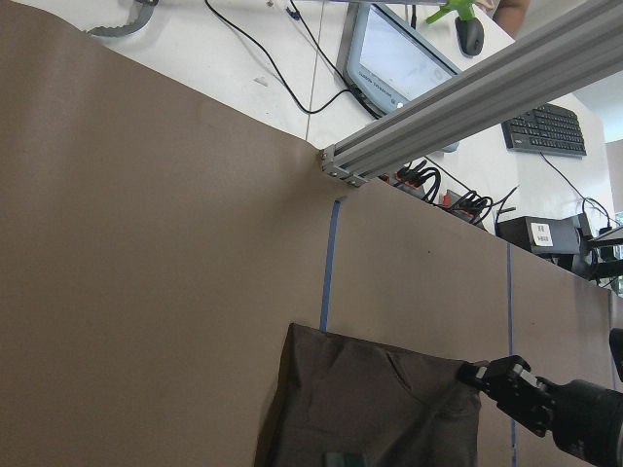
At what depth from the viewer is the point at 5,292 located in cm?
35.8

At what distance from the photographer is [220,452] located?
0.43m

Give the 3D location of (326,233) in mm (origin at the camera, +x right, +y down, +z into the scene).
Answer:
(19, -3, 572)

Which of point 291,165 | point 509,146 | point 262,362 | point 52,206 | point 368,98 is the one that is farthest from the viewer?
point 509,146

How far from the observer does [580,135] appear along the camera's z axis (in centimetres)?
138.9

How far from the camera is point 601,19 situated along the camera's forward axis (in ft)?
1.11

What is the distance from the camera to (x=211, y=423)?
0.43 meters

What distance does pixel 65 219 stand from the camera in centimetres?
39.6

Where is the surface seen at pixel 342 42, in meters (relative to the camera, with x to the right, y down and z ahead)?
(0.055, -0.354, 0.827)

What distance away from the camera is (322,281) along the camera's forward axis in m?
0.55

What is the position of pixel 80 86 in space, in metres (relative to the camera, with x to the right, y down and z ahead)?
(-0.218, -0.142, 0.426)

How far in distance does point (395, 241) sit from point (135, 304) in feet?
1.21

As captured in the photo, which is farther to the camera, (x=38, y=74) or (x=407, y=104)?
(x=407, y=104)

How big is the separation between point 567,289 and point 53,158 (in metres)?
0.94

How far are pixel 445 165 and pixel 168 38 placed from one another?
58.0 cm

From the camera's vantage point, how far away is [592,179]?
1395mm

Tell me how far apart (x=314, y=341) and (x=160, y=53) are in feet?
1.39

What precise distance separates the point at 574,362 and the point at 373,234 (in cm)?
57.0

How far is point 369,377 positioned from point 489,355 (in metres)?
0.27

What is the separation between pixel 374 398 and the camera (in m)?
0.56

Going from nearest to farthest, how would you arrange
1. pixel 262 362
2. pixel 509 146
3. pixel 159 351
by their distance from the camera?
pixel 159 351 < pixel 262 362 < pixel 509 146

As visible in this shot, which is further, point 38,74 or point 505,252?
point 505,252
